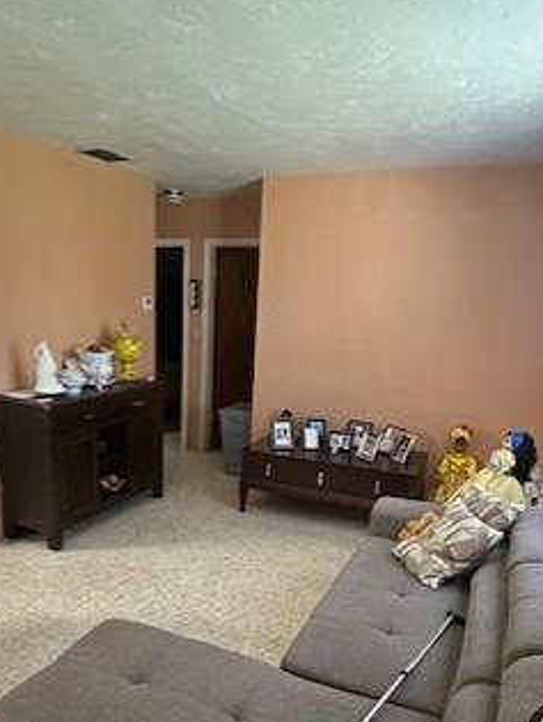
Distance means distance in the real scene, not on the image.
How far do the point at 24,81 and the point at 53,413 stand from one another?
1.61 metres

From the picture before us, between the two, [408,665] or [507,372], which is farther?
[507,372]

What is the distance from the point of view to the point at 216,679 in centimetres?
168

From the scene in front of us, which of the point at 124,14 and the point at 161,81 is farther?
the point at 161,81

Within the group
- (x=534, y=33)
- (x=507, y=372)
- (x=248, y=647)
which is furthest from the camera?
(x=507, y=372)

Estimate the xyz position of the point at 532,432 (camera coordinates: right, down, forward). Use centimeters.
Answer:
(166, 50, 415)

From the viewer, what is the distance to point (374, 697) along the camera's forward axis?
5.63 feet

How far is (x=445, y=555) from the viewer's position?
2486 mm

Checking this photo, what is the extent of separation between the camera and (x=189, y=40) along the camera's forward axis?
88.1 inches

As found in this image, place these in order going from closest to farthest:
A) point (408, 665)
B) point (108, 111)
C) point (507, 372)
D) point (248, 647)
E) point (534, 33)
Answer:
point (408, 665)
point (534, 33)
point (248, 647)
point (108, 111)
point (507, 372)

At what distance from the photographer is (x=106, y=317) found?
179 inches

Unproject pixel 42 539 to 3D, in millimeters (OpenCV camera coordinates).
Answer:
(-1412, 1111, 3634)

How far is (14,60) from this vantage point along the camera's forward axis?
2.45 m

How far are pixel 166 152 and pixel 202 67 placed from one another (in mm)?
1501

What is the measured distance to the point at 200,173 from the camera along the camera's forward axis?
460 cm

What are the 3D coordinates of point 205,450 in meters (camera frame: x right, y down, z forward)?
(-0.64, 0.89, 5.89)

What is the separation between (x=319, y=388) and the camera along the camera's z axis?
15.3 ft

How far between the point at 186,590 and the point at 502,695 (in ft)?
6.67

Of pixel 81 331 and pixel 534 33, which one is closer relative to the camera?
pixel 534 33

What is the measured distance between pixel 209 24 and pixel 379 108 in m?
1.10

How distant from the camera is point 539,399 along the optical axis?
413 cm

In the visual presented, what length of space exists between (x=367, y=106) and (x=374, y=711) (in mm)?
2419

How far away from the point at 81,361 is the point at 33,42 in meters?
2.19
